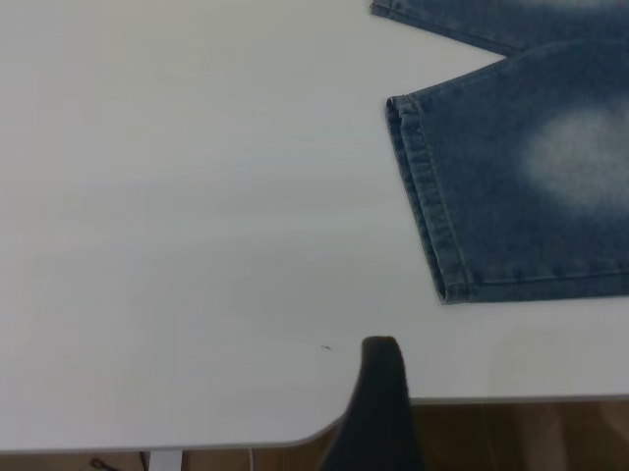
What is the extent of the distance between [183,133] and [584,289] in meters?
0.311

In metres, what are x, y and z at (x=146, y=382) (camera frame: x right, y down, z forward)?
(-0.117, 0.094, 0.406)

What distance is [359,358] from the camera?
40.1 cm

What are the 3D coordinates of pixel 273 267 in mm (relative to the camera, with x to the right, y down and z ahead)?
(-34, 18, 430)

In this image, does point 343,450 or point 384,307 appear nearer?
point 343,450

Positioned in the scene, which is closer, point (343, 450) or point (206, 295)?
point (343, 450)

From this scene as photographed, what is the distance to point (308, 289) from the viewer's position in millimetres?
424

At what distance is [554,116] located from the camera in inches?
18.06

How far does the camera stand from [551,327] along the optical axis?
40.0cm

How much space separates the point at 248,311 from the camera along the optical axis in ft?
1.377

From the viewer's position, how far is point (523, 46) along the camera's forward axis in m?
0.478

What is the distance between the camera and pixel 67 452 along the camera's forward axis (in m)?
0.391

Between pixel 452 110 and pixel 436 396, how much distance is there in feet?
0.706

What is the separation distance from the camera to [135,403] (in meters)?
0.401

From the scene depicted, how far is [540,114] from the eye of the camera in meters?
0.460

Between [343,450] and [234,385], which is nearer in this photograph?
[343,450]

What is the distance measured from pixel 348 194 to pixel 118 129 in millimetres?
185

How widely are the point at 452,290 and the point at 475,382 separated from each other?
61 millimetres

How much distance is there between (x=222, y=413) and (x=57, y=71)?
0.301 m

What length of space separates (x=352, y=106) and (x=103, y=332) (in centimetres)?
24.7

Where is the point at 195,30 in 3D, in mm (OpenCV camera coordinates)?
(-102, -171, 491)
